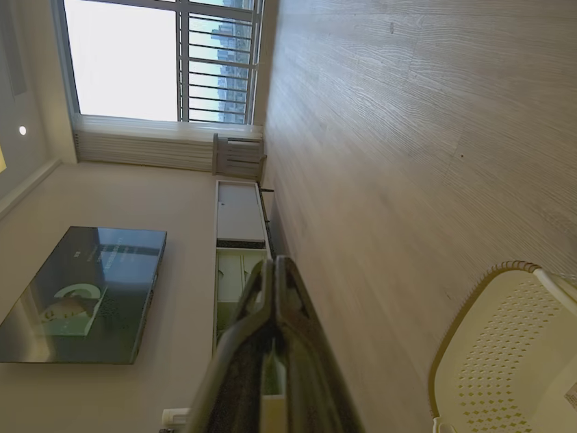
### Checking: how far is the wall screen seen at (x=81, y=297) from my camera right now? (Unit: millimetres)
I'd say 1950 millimetres.

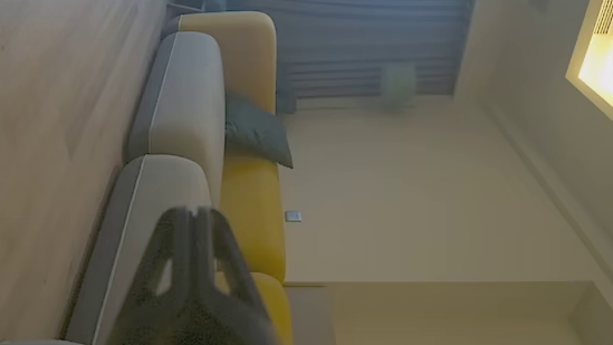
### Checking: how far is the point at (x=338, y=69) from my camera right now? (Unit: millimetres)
I'd say 4305 millimetres.

